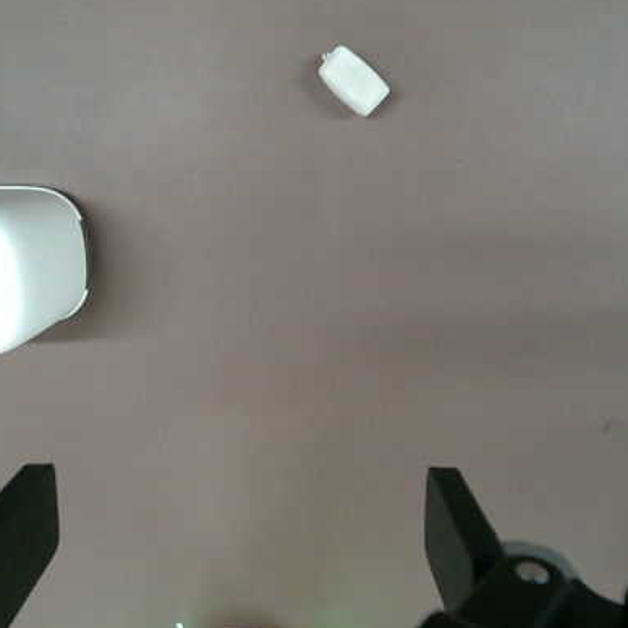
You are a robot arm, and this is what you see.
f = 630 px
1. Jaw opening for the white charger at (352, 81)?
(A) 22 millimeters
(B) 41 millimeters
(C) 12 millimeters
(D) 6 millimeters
B
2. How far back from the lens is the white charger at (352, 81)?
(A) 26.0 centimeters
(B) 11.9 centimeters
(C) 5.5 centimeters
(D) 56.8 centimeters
D
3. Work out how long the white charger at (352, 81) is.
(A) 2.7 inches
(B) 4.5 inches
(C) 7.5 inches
A
